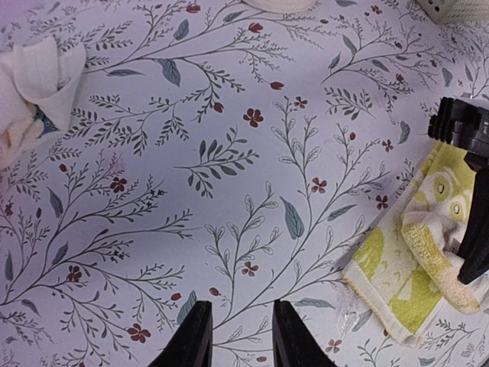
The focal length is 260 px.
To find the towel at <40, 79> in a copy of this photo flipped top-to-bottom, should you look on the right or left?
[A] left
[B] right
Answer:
[A]
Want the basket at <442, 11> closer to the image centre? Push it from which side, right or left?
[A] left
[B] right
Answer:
[B]
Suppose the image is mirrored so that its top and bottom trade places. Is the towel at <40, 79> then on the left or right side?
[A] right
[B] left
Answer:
[B]
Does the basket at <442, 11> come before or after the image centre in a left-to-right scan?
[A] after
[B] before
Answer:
[A]
